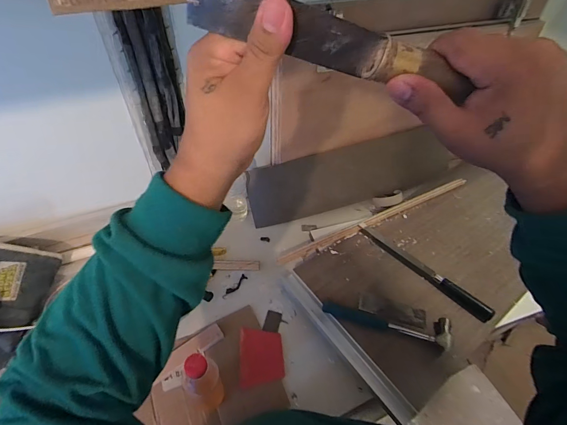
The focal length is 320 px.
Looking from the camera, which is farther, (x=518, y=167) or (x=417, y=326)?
(x=417, y=326)

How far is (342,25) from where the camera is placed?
0.671 feet

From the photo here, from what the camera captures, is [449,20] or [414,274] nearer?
[414,274]

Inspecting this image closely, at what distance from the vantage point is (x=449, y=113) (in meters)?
0.220

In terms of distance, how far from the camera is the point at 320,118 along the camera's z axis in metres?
0.762

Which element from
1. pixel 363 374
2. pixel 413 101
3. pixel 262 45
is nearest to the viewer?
pixel 262 45

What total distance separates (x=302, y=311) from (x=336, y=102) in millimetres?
472

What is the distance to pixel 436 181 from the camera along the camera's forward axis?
92.7cm

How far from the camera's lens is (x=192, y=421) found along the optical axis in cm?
54.7

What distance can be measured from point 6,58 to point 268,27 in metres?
0.774

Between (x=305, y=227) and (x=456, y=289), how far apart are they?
0.371 m

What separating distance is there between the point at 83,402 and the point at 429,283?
0.649 meters

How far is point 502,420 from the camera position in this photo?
0.892 m

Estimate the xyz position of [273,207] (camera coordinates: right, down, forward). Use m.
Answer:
(-0.026, -0.013, 0.821)

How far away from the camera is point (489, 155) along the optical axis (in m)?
0.225

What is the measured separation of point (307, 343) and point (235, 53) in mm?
572

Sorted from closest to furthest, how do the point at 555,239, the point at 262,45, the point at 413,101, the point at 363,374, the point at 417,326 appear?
the point at 262,45 < the point at 413,101 < the point at 555,239 < the point at 363,374 < the point at 417,326

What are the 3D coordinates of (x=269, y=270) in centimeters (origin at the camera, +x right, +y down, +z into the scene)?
(-3.3, 13.7, 74.8)

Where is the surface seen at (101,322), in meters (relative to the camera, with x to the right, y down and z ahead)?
(-0.134, 0.081, 0.233)

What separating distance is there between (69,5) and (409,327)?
26.40 inches

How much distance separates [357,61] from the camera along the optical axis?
22.6cm

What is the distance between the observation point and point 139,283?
234 millimetres

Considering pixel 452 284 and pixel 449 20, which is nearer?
pixel 452 284
